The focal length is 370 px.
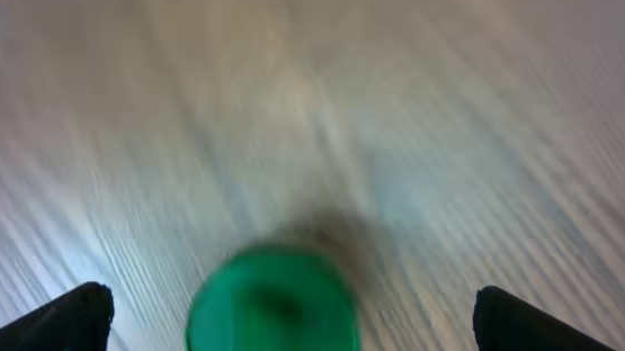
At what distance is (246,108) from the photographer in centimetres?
22.6

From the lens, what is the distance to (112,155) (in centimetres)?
22.8

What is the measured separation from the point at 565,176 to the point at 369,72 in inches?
5.13

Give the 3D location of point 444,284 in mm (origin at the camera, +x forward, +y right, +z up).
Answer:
(217, 77, -64)

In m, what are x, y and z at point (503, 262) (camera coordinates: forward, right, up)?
(0.217, 0.111, -0.051)

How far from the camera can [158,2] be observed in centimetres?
23.2

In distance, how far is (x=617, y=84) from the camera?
0.220 m

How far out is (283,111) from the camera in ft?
0.740

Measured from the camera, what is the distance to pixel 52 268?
0.226m

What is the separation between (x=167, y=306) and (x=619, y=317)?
0.864 feet

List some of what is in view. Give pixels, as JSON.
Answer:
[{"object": "blurred green cap", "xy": [271, 311]}]

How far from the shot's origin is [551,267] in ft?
0.707

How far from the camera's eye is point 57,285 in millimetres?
225

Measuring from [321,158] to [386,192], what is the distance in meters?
0.044

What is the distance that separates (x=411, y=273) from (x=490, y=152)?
0.086m
